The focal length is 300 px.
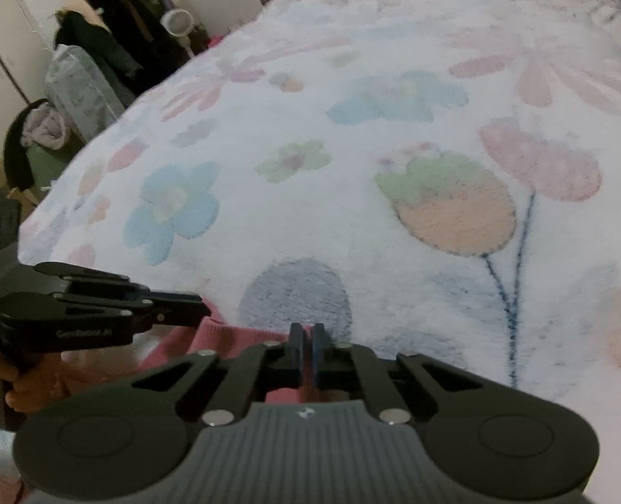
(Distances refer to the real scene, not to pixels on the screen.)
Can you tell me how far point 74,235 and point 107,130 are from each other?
59.2 cm

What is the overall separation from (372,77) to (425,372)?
0.324m

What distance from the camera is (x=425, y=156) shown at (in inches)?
7.60

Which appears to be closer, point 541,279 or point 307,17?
point 541,279

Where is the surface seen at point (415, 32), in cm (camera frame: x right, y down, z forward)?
(17.2, -36.2, 37.9)

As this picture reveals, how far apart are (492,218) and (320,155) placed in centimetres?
13.9

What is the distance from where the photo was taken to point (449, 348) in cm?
11.9

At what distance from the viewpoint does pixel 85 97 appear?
1320 millimetres

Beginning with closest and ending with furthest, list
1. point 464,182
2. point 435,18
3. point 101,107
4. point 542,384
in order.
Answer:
point 542,384
point 464,182
point 435,18
point 101,107

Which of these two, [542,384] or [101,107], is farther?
[101,107]

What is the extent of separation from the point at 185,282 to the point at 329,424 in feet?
0.565

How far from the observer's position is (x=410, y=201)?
17.3 cm

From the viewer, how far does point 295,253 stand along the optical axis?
18.0 cm

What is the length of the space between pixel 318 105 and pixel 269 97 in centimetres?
9.7

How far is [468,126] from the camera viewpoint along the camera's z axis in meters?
0.198

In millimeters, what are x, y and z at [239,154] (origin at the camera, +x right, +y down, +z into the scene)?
(-69, -95, 279)

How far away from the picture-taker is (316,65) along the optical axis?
37.9 cm

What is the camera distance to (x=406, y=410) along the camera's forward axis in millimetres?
58

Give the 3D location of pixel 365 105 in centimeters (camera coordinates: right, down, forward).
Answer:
(5.2, -14.0, 26.1)

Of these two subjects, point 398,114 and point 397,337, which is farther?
point 398,114

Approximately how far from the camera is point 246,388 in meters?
0.068

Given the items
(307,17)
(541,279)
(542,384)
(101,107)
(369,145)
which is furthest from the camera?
(101,107)

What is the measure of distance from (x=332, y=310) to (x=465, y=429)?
0.104m
